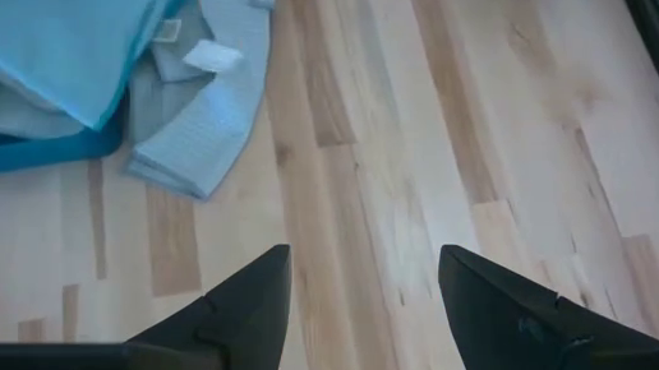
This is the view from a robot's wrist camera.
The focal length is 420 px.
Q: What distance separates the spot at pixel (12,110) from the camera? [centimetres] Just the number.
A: 40.7
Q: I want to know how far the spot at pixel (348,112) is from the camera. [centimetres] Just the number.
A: 42.7
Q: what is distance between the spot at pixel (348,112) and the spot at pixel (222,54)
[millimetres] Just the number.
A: 145
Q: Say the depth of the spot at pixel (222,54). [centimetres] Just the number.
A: 43.2
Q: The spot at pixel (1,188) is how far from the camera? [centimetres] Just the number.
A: 41.7
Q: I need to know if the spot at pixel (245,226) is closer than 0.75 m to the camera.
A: Yes
